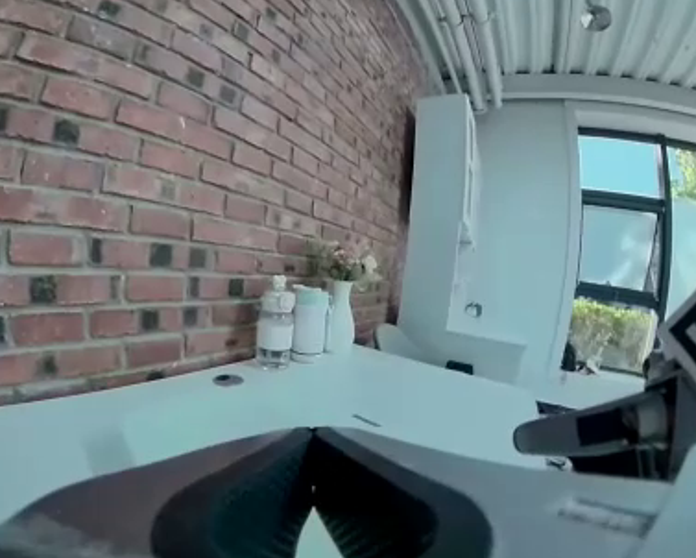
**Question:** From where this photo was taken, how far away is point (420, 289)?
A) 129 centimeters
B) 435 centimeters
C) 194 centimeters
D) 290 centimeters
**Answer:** A)

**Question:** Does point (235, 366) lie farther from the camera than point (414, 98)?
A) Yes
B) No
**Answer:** B)

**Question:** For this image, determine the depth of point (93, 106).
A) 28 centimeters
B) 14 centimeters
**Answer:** A)

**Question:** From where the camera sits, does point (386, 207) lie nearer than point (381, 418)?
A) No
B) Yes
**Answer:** A)

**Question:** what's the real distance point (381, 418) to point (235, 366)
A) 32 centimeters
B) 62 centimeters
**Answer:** A)

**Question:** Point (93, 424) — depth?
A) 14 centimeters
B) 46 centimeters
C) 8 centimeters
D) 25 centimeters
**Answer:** D)

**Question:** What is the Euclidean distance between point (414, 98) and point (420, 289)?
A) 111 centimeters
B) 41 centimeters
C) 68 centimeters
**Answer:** A)

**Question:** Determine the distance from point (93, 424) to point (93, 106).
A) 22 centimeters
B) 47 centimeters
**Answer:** B)

